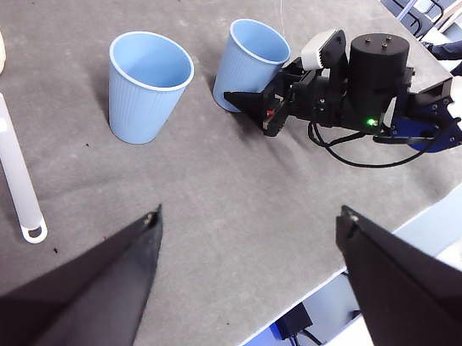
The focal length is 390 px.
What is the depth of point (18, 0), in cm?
50.7
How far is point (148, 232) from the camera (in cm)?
11.3
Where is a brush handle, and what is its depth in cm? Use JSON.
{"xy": [24, 196], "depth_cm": 34.7}
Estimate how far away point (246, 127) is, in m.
0.53
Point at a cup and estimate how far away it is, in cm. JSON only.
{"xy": [151, 67], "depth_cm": 43.8}
